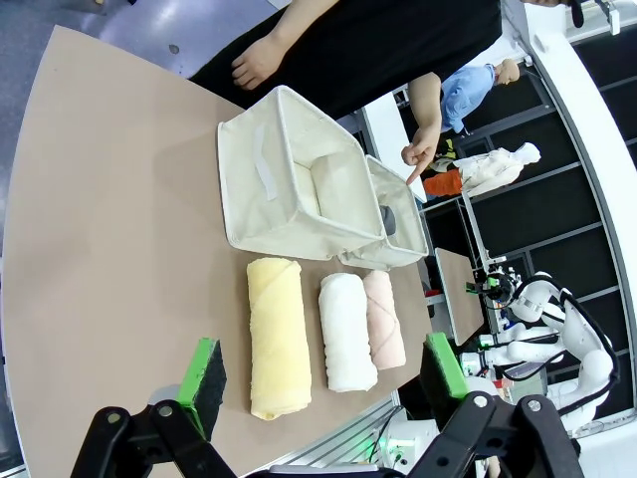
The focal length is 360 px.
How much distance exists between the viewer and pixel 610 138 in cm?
289.7

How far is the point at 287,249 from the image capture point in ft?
1.928

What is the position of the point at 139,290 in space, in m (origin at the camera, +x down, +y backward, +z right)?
(0.051, -0.366, -0.197)

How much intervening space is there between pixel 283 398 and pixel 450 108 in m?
2.157

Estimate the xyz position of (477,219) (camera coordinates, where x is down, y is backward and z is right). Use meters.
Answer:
(-0.298, -4.039, 1.918)

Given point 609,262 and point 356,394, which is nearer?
point 356,394

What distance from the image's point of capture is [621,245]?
9.144ft

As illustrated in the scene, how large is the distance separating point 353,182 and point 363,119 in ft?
2.267

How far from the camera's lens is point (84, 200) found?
1.102 ft

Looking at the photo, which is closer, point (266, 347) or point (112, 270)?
point (112, 270)

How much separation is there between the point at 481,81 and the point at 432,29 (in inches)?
66.97

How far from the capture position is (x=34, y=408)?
0.224 metres

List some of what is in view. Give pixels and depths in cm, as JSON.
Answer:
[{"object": "yellow towel", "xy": [279, 338], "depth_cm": 45.2}]

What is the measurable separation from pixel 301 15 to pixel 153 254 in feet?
1.657

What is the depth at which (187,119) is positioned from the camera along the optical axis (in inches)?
20.13

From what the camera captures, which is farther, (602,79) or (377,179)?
(602,79)

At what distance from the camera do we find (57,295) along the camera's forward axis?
282 mm

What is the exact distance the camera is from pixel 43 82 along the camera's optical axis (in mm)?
308
